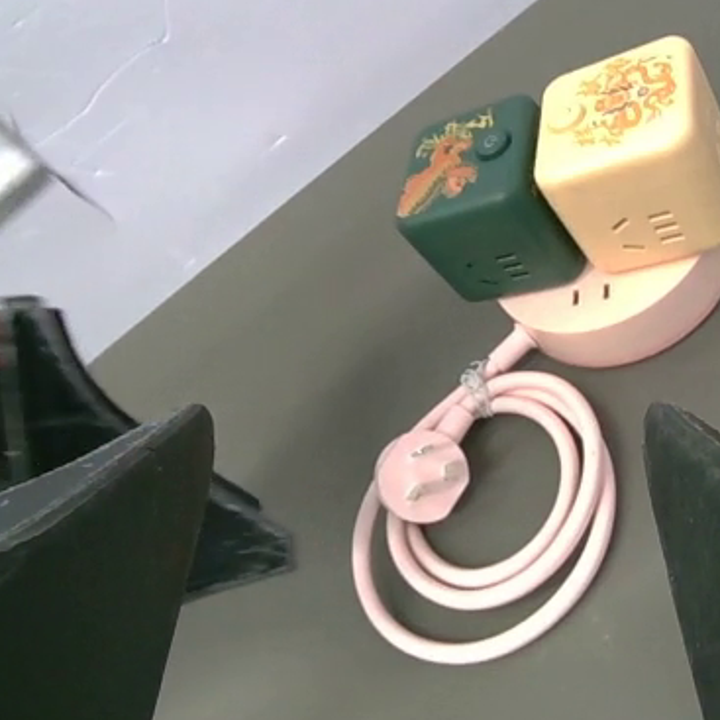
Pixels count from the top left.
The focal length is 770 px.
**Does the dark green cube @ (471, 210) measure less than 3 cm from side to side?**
no

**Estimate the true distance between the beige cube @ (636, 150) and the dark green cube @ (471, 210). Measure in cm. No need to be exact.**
6 cm

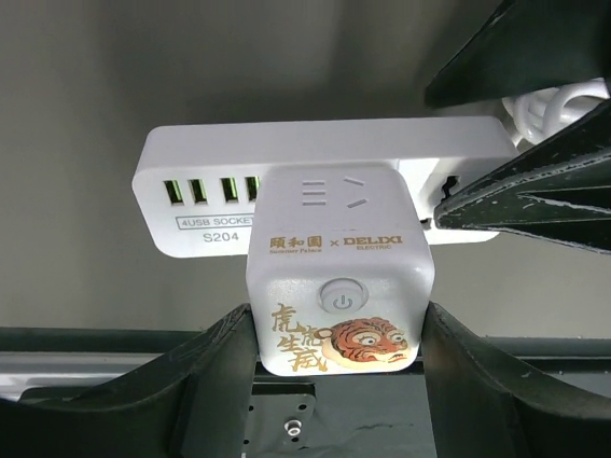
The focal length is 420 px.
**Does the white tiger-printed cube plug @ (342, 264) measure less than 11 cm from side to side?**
yes

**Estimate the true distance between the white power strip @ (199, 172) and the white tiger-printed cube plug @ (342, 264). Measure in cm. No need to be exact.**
7 cm

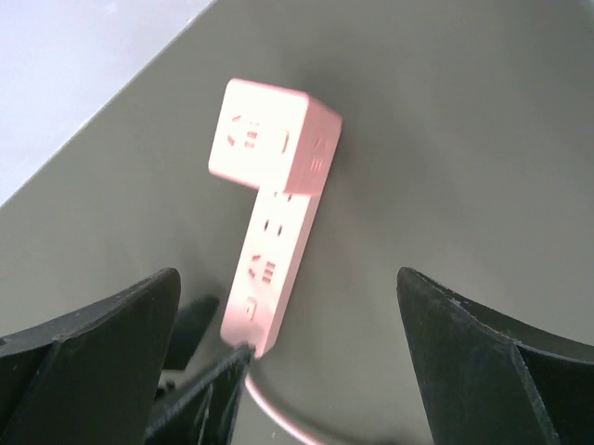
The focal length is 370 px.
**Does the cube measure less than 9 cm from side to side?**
yes

